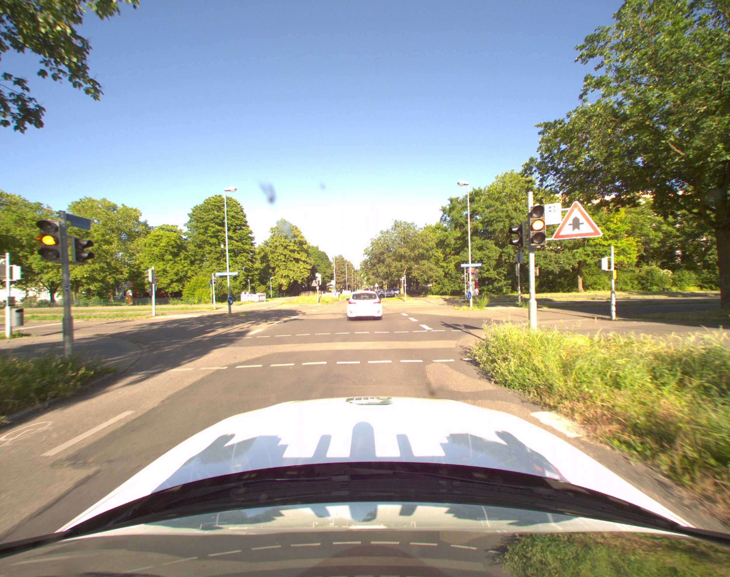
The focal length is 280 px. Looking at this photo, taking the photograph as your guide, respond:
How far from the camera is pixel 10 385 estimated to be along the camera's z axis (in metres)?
4.37

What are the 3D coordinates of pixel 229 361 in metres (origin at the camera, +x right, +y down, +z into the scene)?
(-3.10, 1.64, 6.48)

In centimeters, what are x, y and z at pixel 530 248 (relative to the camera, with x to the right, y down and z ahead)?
(360, -85, 616)

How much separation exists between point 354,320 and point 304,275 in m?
53.2

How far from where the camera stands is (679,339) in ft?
14.8

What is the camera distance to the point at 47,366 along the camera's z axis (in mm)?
4618

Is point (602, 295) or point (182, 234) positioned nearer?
point (602, 295)

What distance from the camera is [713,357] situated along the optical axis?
133 inches

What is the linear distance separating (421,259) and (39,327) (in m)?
44.2

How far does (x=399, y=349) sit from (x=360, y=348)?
1.02 m

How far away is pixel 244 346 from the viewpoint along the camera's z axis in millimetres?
8341

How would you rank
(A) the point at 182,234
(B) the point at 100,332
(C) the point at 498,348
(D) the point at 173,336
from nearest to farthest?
(C) the point at 498,348 → (D) the point at 173,336 → (B) the point at 100,332 → (A) the point at 182,234

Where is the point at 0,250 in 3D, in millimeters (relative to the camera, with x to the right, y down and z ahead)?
(-39825, -4111, 30936)

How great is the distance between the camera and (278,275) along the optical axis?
62138 mm

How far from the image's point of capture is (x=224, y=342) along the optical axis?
30.0 feet

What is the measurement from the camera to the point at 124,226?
171 feet

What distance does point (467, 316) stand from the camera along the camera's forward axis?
15.5 metres

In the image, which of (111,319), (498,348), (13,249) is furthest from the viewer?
(13,249)

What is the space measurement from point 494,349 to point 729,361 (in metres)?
2.66

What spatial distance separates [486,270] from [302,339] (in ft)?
120

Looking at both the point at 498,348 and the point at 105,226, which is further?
the point at 105,226

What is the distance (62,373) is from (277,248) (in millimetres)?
63524

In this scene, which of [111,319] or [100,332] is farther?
[111,319]
